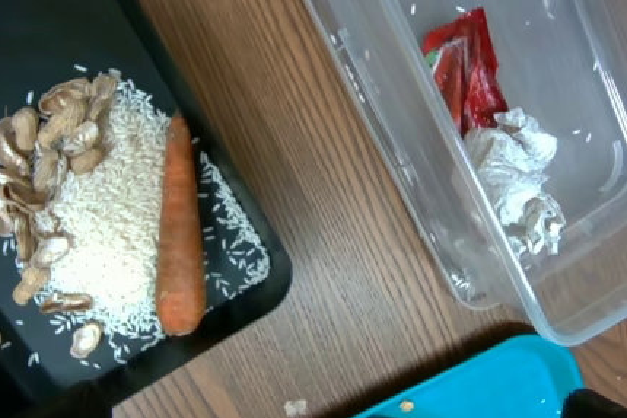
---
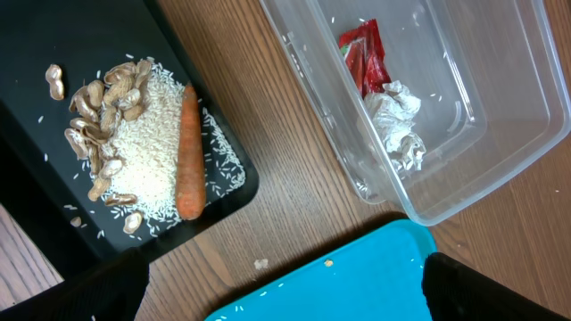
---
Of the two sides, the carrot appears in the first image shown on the left.
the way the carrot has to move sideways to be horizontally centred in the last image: right.
